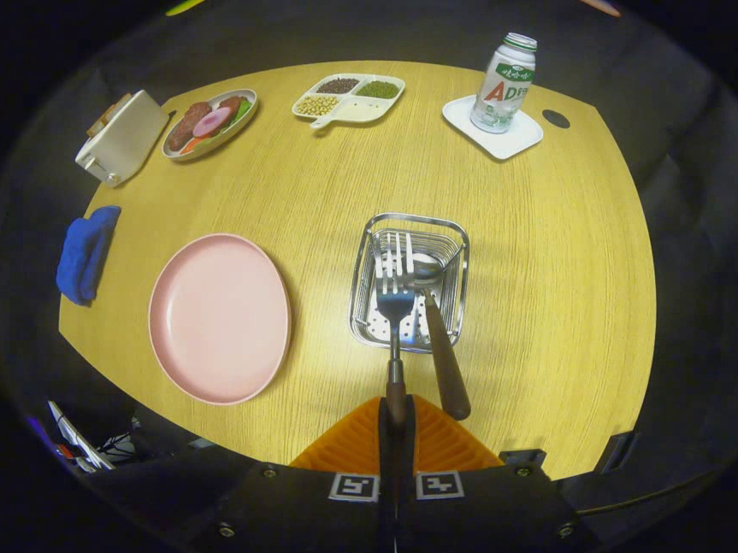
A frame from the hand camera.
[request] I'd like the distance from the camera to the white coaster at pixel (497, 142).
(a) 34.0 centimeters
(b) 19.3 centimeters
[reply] a
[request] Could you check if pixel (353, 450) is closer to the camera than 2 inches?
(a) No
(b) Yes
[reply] a
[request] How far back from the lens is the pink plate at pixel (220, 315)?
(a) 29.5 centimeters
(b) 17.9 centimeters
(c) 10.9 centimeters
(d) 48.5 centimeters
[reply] a
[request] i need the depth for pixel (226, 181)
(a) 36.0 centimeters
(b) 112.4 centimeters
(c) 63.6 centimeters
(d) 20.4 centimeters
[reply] a
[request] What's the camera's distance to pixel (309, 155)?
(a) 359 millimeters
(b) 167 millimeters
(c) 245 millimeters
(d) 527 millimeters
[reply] a
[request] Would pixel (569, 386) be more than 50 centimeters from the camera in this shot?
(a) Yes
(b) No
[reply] b
